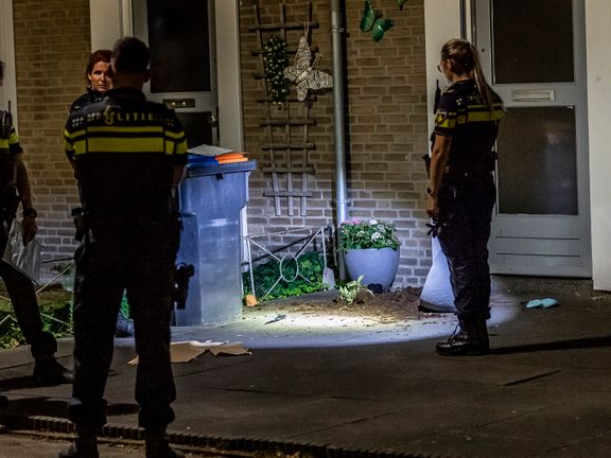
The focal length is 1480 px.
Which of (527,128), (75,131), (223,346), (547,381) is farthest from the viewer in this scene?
(527,128)

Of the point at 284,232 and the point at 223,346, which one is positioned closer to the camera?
the point at 223,346

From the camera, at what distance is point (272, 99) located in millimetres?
13107

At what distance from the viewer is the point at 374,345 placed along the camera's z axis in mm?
9944

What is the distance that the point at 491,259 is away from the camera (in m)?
12.4

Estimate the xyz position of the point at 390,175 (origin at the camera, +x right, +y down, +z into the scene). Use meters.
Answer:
(0.73, -0.46, 12.71)

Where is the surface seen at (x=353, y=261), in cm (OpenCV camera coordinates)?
(41, 27, 1248)

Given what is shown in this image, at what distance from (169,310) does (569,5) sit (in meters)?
6.03

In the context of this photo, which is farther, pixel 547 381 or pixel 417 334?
pixel 417 334

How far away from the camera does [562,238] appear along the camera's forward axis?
12004 millimetres

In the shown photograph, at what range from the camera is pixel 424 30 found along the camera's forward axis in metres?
12.3

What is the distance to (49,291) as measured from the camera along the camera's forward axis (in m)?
13.8

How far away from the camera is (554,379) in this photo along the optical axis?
8394 mm

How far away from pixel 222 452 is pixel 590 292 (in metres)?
5.41

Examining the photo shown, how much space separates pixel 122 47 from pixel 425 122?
235 inches

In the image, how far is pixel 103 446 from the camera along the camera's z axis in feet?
24.6

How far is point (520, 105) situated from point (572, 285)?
1518 mm

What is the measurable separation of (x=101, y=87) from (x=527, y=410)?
131 inches

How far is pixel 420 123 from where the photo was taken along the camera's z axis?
1247 cm

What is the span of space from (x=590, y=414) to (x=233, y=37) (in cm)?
679

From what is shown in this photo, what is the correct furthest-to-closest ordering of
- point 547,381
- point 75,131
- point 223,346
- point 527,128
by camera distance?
point 527,128
point 223,346
point 547,381
point 75,131

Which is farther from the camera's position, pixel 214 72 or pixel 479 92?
pixel 214 72

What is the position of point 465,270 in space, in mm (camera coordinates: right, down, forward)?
(996, 262, 9271)
